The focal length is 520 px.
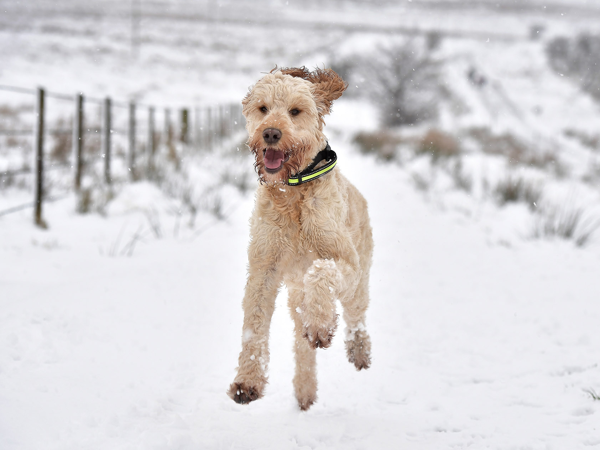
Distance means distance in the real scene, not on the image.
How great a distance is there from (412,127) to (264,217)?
37.1 meters

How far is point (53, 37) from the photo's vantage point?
5997cm

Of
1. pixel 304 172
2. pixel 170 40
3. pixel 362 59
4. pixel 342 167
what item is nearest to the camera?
pixel 304 172

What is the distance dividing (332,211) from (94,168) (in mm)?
9260

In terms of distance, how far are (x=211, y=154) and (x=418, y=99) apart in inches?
989

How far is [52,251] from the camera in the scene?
612 cm

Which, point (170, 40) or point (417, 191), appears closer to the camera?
point (417, 191)

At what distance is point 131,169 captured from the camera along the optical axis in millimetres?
10922

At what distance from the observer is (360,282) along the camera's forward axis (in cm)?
337

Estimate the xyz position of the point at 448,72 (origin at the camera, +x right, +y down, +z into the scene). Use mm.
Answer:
(16290, -16812, 57413)

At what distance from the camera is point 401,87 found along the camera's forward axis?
33.8 metres

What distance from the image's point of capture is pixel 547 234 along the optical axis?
835 centimetres

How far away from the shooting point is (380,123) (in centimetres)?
3648

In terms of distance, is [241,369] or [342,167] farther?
[342,167]

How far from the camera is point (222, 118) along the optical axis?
863 inches

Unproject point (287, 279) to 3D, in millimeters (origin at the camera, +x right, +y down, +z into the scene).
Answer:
(-69, 295, 2849)

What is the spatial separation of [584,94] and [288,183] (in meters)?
58.3

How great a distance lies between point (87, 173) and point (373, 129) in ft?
83.1

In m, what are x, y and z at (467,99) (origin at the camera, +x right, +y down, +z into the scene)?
(15.23, -11.42, 47.49)

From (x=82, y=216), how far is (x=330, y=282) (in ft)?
21.3

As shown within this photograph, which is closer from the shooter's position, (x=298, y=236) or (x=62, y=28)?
(x=298, y=236)

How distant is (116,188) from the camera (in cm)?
976

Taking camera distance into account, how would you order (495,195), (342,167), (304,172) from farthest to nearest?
(342,167) → (495,195) → (304,172)
